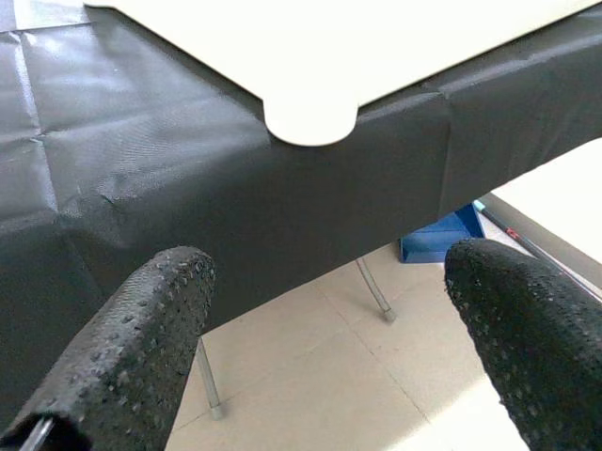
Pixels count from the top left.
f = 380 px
Quick one: depth of point (60,186) (millimetres)? Tell me briefly.
It's about 195 mm away.
From where this photo was taken, how far away is point (295,143) (millimetres)? Tell me briefly.
Looks like 222 mm.
How far from point (474,218) is point (294,281) (millimetres)? Tell me briefly.
It comes to 959 mm.
What's the depth of point (294,281) in this frame (millimetres)? Tell me briefly.
Estimated at 282 mm.
What's the distance from my viewpoint to point (185,263) (millimetres)? Tell me briefly.
Maybe 86 mm.
depth of point (509,149)
Report lengths in millimetres. Tell me briefly.
The camera is 332 mm from point (509,149).
So how far away from us is point (474,218) in this picture (millimetres)? Tell me briefly.
1100 mm or so.
Estimate the distance from the camera to point (519,415). Report lengths in millimetres. Tell me briefly.
I'd estimate 72 mm.
